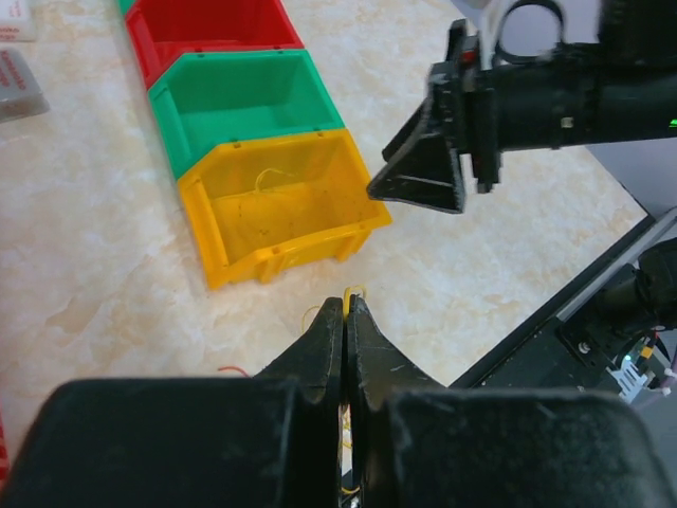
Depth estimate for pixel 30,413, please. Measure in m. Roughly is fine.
0.32m
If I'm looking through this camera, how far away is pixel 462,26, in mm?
282mm
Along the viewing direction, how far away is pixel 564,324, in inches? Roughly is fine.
20in
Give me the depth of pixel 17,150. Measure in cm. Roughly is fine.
41cm
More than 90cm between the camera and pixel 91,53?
No
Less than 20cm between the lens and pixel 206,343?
No
